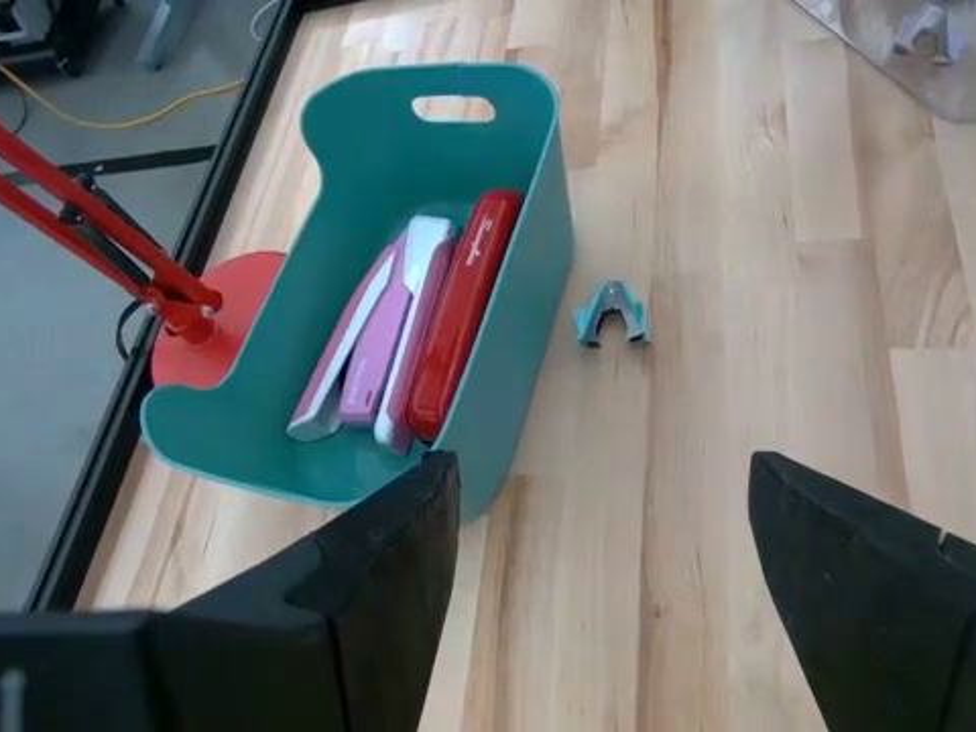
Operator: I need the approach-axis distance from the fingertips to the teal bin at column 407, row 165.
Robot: 40.0 cm.
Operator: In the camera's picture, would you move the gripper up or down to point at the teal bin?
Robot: Up.
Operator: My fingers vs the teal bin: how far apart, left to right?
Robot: 11.5 cm to the left.
